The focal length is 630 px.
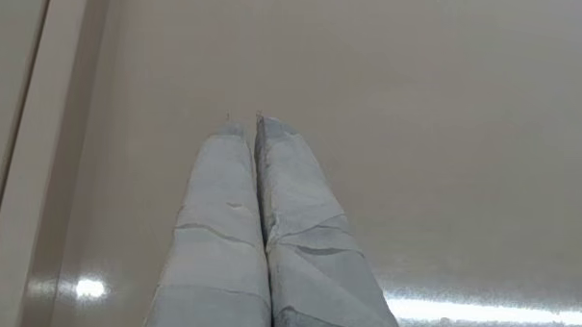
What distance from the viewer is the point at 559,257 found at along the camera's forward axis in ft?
0.803

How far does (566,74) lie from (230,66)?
142mm

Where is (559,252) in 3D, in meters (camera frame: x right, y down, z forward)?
(0.097, 0.033, 0.245)

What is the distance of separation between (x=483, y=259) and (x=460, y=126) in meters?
0.057

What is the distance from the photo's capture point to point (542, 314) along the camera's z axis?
0.233 meters

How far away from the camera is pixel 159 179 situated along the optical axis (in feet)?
0.816

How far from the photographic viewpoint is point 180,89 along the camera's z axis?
10.58 inches

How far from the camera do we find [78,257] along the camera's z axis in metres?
0.232

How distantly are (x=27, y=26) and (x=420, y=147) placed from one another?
0.555 feet

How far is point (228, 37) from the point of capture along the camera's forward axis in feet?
0.929

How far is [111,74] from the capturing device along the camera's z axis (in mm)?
271

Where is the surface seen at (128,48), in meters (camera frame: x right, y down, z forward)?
(-0.074, -0.052, 0.278)

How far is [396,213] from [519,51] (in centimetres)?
9.7

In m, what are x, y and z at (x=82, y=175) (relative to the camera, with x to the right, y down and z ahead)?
(-0.086, 0.005, 0.248)

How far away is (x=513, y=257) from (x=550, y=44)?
0.102m

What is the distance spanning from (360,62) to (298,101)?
34 millimetres

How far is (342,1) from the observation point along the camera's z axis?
29.5 cm

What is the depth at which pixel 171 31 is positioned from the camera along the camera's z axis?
0.283 metres
